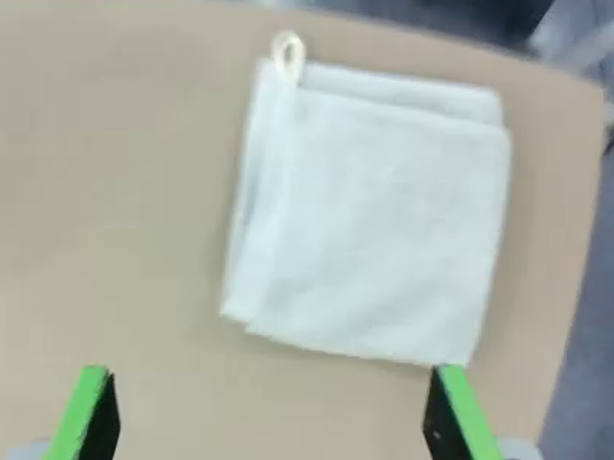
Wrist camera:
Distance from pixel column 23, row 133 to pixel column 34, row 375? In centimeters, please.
19.6 cm
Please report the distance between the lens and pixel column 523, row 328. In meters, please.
0.390 m
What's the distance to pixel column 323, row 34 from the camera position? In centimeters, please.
38.6 cm
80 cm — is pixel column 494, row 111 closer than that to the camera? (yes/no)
Yes
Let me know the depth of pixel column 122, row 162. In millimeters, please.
390 mm
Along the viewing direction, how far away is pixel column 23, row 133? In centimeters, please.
39.0 cm
